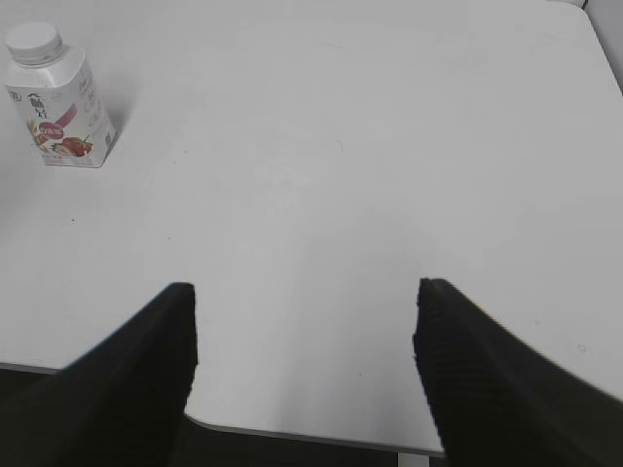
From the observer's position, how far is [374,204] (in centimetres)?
44.2

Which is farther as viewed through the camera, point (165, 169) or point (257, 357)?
point (165, 169)

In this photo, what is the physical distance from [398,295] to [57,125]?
0.318 m

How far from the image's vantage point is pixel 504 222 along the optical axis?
1.428 feet

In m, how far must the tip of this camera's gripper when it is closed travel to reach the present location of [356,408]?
0.242

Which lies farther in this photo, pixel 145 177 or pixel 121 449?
pixel 145 177

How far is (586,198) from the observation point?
1.495ft

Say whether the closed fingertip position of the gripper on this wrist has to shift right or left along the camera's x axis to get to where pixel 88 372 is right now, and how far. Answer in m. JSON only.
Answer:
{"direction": "left", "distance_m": 0.036}

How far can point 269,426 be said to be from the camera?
325 millimetres

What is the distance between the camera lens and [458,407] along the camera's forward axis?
0.095 m

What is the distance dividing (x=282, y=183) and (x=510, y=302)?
22.3 cm

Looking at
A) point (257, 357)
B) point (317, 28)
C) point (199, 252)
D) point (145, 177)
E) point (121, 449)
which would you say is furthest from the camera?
point (317, 28)

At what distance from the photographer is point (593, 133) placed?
1.674 feet

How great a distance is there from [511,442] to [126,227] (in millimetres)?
396

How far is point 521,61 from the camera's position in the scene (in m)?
0.580

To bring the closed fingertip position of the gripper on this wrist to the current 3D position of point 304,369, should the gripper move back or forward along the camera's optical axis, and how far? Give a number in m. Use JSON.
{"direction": "forward", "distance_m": 0.228}

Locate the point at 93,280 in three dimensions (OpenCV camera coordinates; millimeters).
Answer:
(-176, 52, 385)

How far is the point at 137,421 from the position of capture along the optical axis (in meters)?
0.082

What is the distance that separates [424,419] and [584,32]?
550mm

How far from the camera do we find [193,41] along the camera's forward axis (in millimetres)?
580

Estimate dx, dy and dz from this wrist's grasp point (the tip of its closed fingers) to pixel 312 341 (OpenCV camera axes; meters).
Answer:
(0.000, 0.070, 0.241)

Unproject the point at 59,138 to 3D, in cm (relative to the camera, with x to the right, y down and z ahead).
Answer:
(-22.0, -6.7, 41.8)

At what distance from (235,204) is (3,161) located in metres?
0.226

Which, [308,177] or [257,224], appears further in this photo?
[308,177]

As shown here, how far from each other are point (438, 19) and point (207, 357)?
0.512 m

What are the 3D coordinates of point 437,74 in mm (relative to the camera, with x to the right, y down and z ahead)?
(144, -165, 559)

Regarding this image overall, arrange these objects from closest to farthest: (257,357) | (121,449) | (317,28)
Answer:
(121,449)
(257,357)
(317,28)
